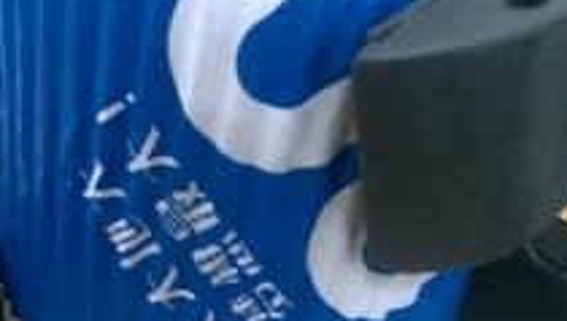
the point at column 306, row 31-the point at column 538, row 265 closer to camera: point at column 306, row 31
line length the point at column 538, row 265 to the point at column 109, row 179 (cm): 6
lens-to-point at column 263, row 125 distance (cm): 5
the point at column 109, row 179 depth value (cm): 6
real distance the point at column 330, row 219 to the point at column 306, row 31 (cm): 2
camera-to-point at column 222, row 55 distance (cm): 5
spatial distance the point at column 263, row 125 to the point at column 519, row 122 (cm): 2
